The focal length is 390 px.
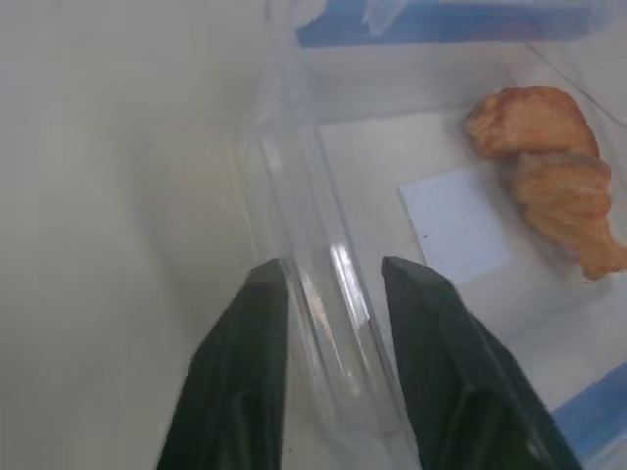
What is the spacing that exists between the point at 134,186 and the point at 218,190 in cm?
2.7

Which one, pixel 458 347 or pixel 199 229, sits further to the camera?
pixel 199 229

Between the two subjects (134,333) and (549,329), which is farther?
(549,329)

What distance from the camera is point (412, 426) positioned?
72 mm

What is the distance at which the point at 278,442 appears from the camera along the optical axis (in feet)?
0.22

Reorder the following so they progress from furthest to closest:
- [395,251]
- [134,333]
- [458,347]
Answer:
[395,251] > [134,333] > [458,347]

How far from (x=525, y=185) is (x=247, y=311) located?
6.23 inches

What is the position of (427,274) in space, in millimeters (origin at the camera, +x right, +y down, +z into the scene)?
(24, 8, 81)

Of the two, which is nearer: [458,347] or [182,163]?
[458,347]

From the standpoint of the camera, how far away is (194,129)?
0.13 m

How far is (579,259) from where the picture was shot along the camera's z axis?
19.4 cm

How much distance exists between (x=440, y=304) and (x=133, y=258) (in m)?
0.09

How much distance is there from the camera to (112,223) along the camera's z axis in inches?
4.70

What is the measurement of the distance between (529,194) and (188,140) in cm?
15.1

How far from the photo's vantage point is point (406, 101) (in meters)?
0.17

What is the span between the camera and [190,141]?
0.436 ft

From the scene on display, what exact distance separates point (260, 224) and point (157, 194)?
0.114 feet

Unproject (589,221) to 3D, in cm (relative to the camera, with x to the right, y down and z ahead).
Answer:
(12.8, -0.7, 17.7)

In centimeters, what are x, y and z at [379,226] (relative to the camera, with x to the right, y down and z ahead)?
(2.6, -0.4, 15.4)

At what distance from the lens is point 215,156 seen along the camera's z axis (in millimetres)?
134

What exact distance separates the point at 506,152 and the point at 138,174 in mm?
160

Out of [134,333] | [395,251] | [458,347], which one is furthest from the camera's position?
[395,251]

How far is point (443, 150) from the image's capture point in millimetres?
176
